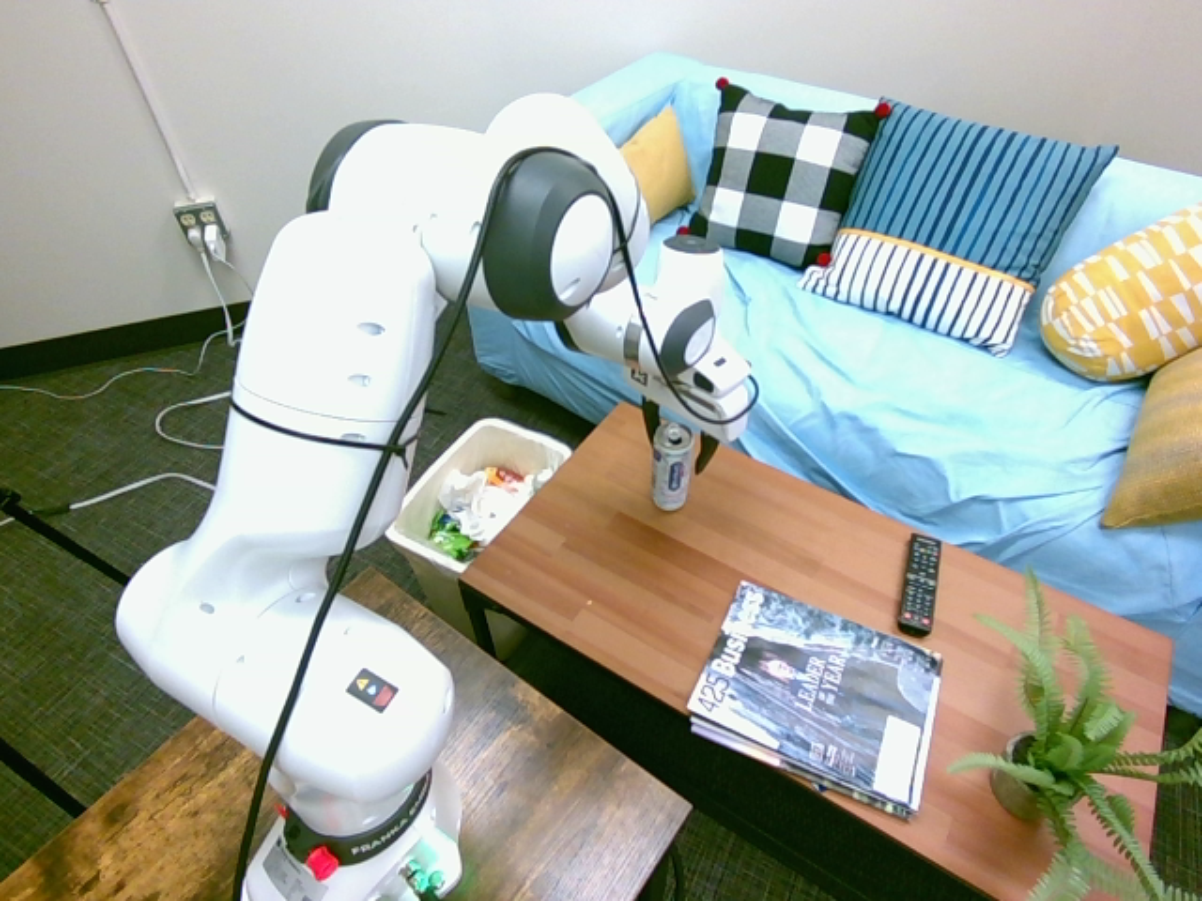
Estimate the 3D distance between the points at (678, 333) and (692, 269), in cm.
8.4
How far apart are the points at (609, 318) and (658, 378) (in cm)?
20.1
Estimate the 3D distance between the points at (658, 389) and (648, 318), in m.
0.22
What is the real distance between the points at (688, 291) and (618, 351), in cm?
10.3
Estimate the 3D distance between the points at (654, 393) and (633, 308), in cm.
22.8
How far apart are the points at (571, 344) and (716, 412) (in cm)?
21.5
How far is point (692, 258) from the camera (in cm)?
84.5
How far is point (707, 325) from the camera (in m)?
0.85
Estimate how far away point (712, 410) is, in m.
0.97
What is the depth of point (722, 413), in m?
0.95
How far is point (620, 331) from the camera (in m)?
0.84
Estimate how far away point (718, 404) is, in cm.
94.1
